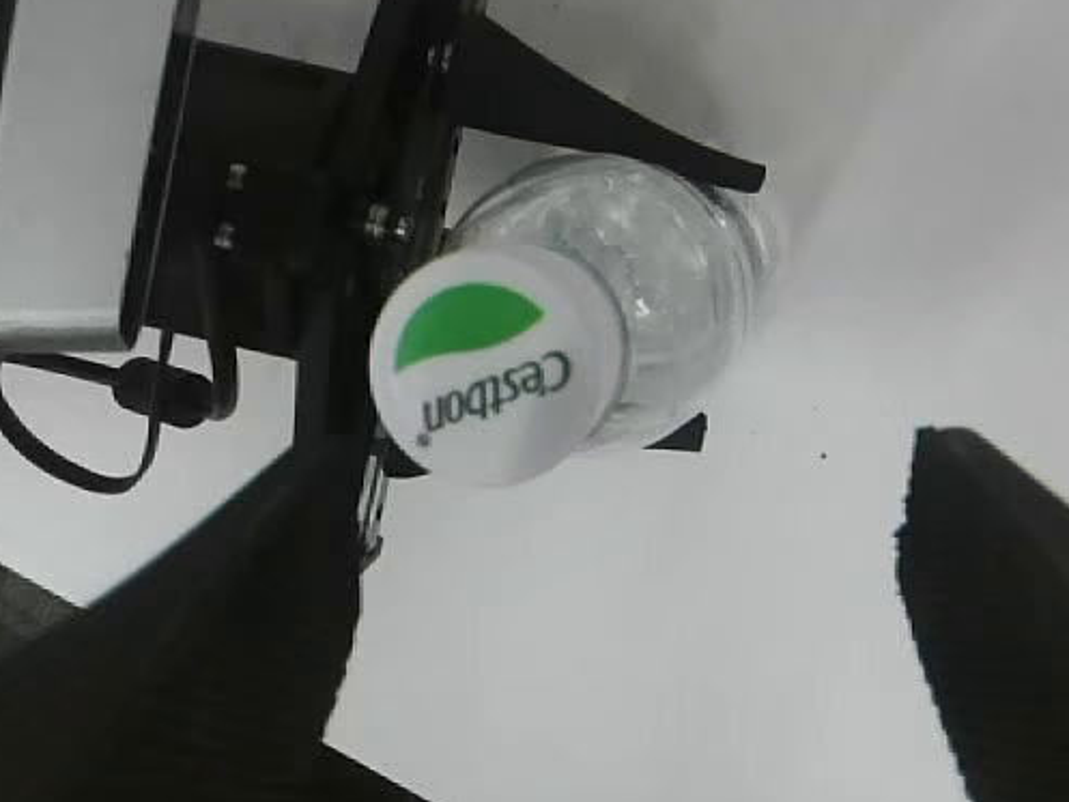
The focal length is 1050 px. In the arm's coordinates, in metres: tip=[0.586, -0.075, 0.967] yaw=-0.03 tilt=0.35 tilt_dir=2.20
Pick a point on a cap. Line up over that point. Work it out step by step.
Cap: at (491, 364)
Where the gripper would land: (734, 335)
Offset right in the image ≈ -0.024 m
Offset up in the image ≈ 0.011 m, after correcting for the viewing angle (in raw pixels, the point is below the landing spot)
Image right, in the arm's axes = (cos(yaw), sin(yaw)) = (cos(-0.03), sin(-0.03)) = (1.000, -0.030)
Image up, in the arm's axes = (-sin(yaw), cos(yaw)) = (0.030, 1.000)
Move = offset right × image right + offset up × image up = -0.024 × (1.000, -0.030) + 0.011 × (0.030, 1.000) = (-0.024, 0.012) m
New position = tip + move = (0.586, -0.075) + (-0.024, 0.012) = (0.562, -0.063) m
Distance to move = √((-0.024)² + 0.012²) = 0.027 m
Lined up to begin with (within 0.02 m)? 0.027 ≥ 0.02, so no
